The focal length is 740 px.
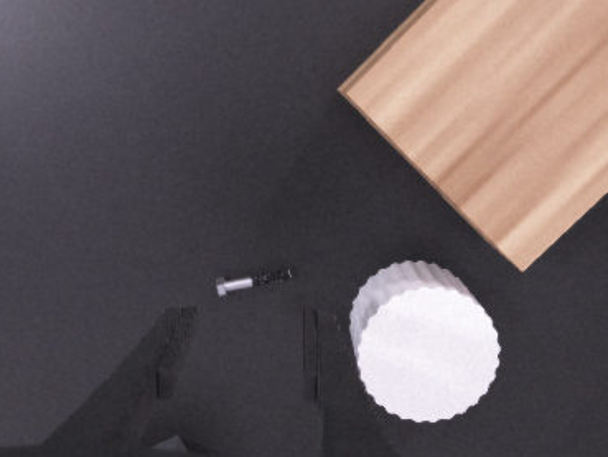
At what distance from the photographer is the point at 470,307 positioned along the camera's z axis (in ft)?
0.584

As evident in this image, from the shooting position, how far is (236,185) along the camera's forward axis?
196 mm

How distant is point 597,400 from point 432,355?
0.063 metres

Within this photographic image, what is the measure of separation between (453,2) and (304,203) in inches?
2.62

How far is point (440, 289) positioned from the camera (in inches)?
6.96

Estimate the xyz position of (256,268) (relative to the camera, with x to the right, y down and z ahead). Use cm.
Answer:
(-1.3, 1.1, 20.1)

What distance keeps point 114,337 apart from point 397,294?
0.262 feet

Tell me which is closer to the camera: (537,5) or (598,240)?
(537,5)

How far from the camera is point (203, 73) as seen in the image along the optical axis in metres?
0.190

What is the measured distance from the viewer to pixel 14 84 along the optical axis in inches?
7.46

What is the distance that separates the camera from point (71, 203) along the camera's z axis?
19.6 centimetres

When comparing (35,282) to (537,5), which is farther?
(35,282)

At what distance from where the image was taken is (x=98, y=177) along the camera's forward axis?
0.195 m

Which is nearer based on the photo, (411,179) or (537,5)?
(537,5)

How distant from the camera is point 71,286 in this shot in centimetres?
20.1

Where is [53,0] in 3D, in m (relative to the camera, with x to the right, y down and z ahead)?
(-0.063, -0.057, 0.185)

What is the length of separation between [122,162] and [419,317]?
0.282 ft
